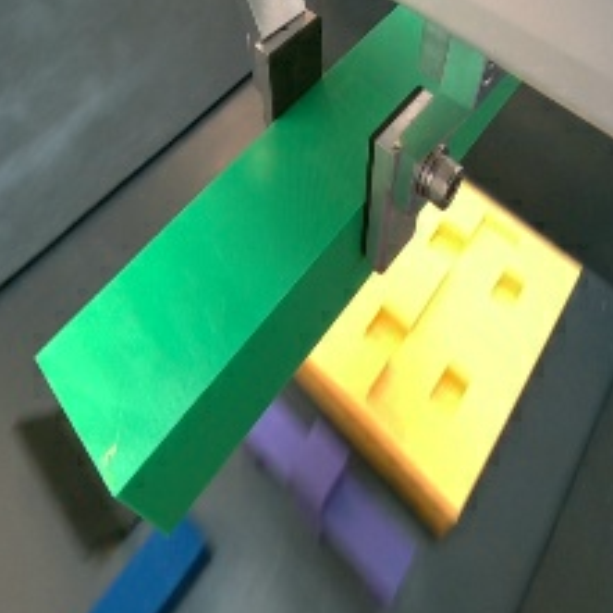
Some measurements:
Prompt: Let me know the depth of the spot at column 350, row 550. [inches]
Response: around 12.2 inches

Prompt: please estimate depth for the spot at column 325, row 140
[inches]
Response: around 6.1 inches

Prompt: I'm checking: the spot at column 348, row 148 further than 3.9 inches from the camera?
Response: yep

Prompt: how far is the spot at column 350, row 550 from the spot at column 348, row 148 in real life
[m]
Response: around 0.233 metres

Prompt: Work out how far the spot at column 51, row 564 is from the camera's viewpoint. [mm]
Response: around 373 millimetres

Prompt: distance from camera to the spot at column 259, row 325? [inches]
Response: around 4.9 inches

